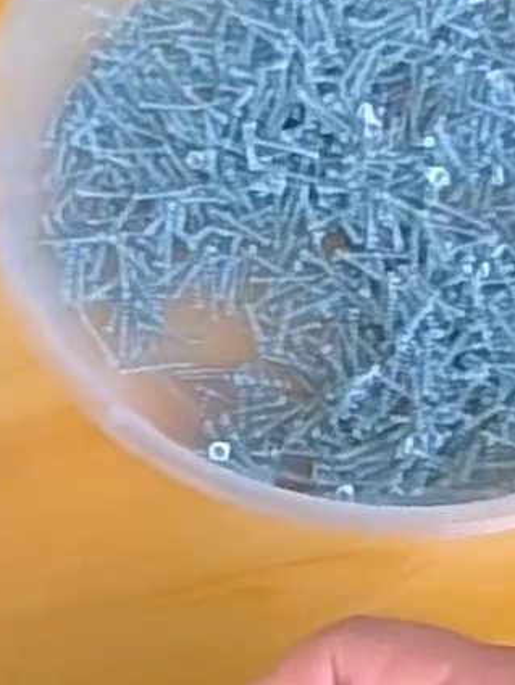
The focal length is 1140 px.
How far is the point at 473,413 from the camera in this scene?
1.046 feet

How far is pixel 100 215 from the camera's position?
1.177ft

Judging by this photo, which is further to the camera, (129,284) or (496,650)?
(129,284)

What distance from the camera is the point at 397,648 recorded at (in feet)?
0.66

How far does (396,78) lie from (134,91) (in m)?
0.08

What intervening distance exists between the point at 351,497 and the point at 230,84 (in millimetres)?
145

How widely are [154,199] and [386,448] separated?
0.351ft

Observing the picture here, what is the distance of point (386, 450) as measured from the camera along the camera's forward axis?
1.016ft

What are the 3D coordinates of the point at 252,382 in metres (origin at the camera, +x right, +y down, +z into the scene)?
(-0.001, 0.012, 0.329)

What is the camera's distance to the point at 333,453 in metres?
0.31

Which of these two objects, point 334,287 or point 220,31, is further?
point 220,31

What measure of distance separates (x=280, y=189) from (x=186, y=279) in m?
0.04

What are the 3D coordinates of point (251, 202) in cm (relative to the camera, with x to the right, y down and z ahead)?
(-0.1, -4.2, 35.1)

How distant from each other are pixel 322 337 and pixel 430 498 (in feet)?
0.21

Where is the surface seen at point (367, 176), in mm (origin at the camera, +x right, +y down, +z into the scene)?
(33, -49, 348)

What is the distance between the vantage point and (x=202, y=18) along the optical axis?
1.269ft

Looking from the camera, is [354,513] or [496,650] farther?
[354,513]

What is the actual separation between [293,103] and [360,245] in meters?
0.05

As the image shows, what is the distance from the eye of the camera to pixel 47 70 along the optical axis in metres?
0.37

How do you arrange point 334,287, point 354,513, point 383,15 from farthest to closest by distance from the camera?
point 383,15 > point 334,287 > point 354,513

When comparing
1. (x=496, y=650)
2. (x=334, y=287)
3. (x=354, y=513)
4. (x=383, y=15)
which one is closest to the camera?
(x=496, y=650)

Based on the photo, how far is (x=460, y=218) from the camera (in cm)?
34.9

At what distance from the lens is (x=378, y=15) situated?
1.239 feet
